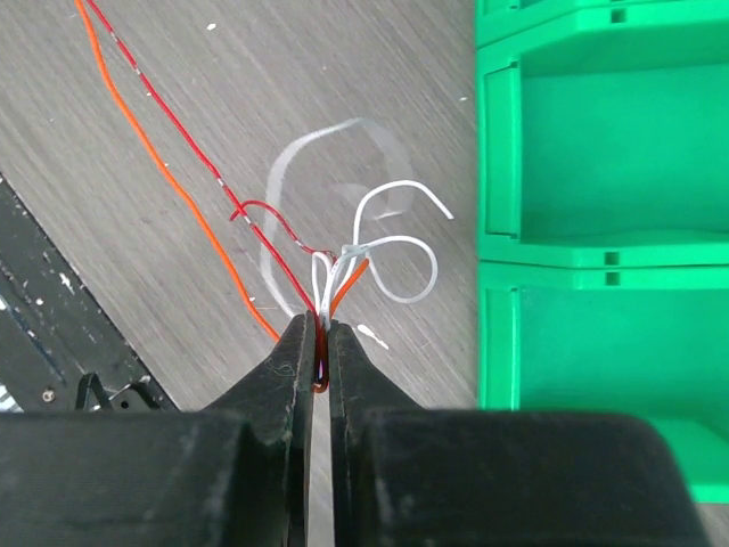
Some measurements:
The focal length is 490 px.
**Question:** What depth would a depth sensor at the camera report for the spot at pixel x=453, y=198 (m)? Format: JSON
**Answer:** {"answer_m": 0.326}

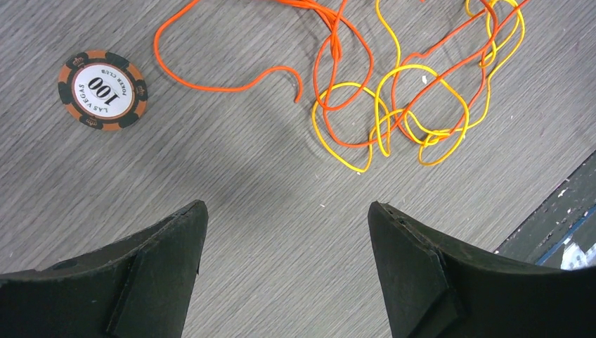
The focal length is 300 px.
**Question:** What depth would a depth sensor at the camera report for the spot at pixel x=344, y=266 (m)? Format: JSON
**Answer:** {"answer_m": 0.240}

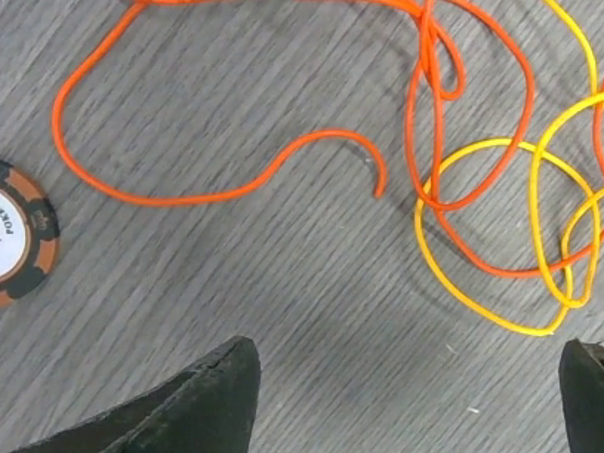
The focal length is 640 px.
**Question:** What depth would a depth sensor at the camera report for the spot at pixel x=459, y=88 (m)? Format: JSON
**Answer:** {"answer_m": 0.170}

